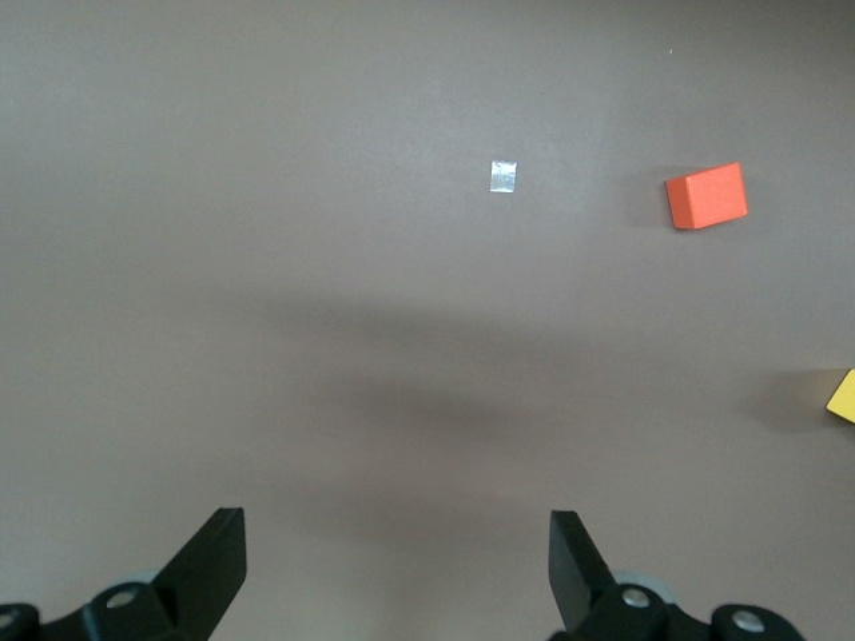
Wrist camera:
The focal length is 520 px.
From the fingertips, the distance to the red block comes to 44.1 cm.
